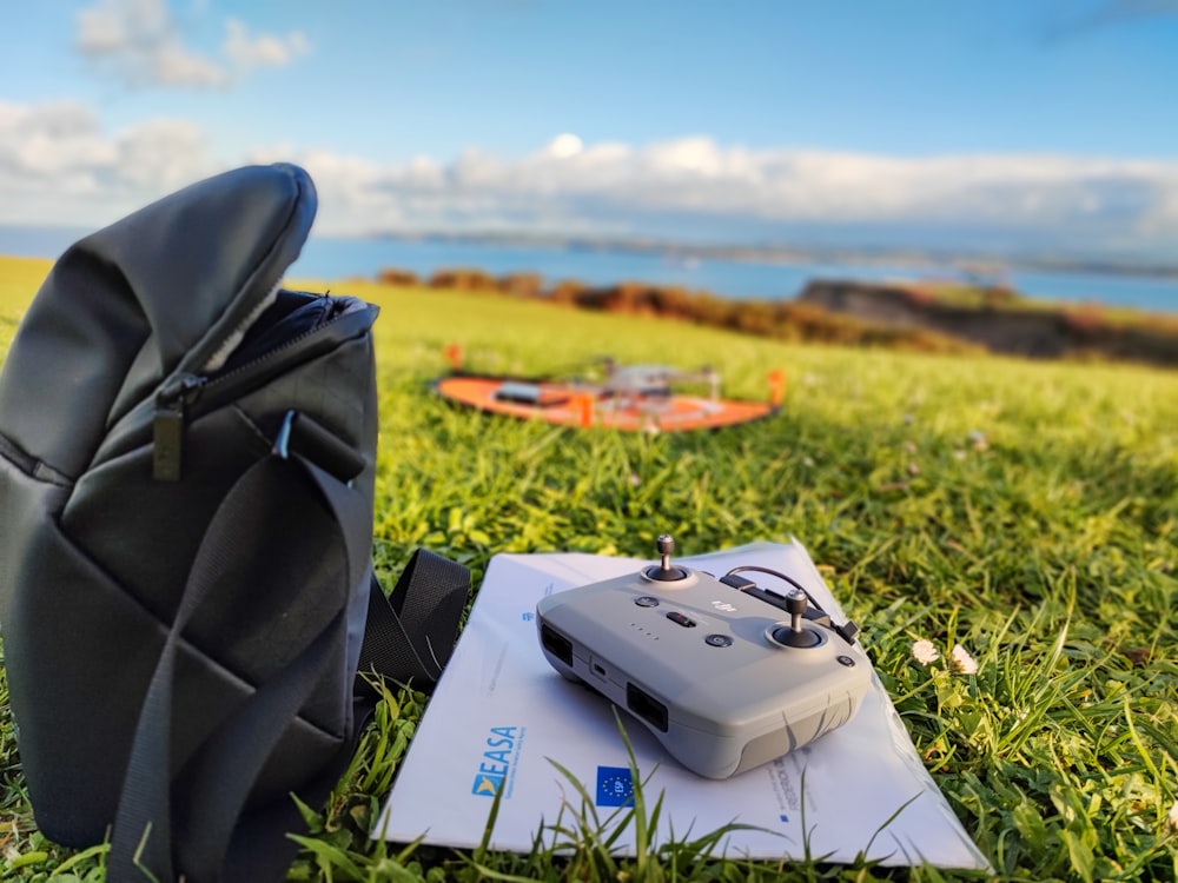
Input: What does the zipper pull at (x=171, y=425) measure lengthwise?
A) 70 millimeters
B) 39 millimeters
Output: B) 39 millimeters
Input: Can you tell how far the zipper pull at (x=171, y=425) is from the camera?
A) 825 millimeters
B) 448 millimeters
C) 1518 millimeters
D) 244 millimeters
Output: B) 448 millimeters
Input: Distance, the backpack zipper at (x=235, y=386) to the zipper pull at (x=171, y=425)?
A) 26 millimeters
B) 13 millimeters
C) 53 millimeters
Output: A) 26 millimeters
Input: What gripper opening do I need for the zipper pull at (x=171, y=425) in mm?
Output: 11 millimeters
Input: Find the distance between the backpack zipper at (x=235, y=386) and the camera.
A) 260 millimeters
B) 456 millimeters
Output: B) 456 millimeters
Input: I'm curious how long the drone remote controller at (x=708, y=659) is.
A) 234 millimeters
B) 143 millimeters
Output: B) 143 millimeters
